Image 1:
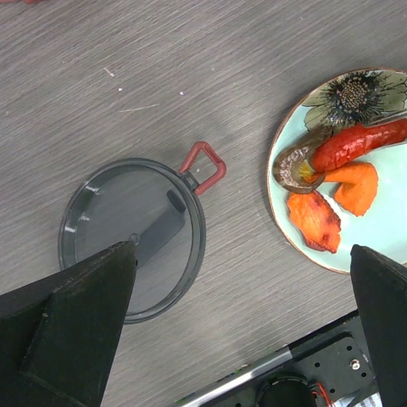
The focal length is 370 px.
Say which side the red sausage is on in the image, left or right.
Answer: right
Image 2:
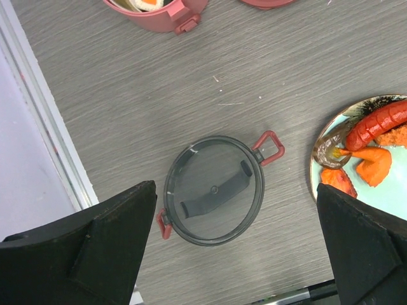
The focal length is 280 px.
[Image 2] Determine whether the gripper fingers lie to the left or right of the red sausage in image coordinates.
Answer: left
